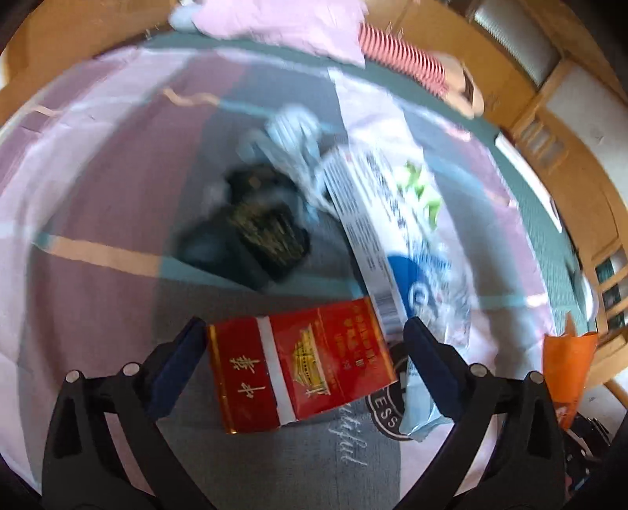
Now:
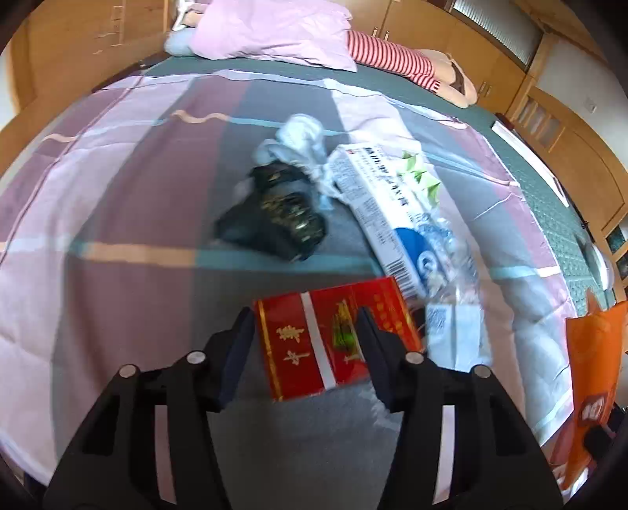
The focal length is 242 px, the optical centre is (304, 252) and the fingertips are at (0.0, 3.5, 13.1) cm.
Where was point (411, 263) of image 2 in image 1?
[401, 295]
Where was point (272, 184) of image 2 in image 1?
[251, 193]
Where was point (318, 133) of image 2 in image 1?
[314, 131]
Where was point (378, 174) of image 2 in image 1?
[376, 189]
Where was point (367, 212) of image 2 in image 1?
[359, 231]
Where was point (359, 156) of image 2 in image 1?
[358, 165]
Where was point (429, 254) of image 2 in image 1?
[422, 286]
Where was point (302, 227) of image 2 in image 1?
[281, 248]
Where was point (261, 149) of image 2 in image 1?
[249, 142]
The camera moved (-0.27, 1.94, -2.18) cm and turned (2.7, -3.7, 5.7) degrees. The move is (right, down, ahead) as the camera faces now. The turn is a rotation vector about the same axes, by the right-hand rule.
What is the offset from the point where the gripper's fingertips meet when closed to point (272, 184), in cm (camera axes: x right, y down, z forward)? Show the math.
Match in image 1: (251, 193)
Lens distortion: small
Without the rotation = (251, 193) rotated by (-2.7, 3.7, -5.7) degrees = (263, 210)
Disparity in y = 210 - 184 = 26 px
Pixels from centre = 210 - 252 = -42 px
Depth = (focal length * move down - pixels from centre * move ahead) / disparity = (242 * 1.94 - (-42) * (-2.18)) / 26 = (469.48 - 91.56) / 26 = 377.92 / 26 = 14.5 cm
Right of the camera ~ -2.0 cm
Down from the camera ~ -4.2 cm
Offset = (right, down, depth) - fingertips = (-2.0, -4.2, 14.5) - (0.0, 3.5, 13.1) = (-2.0, -7.7, 1.4) cm
Would the fingertips close on that exact spot? no
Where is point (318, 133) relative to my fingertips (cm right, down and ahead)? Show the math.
Match in image 1: (314, 131)
Lens distortion: too large to triangulate
Estimated depth ~ 18.3 cm
Right of the camera ~ 1.2 cm
Down from the camera ~ -9.9 cm
Offset = (right, down, depth) - fingertips = (1.2, -9.9, 18.3) - (0.0, 3.5, 13.1) = (1.2, -13.4, 5.2) cm
Would the fingertips close on that exact spot? no
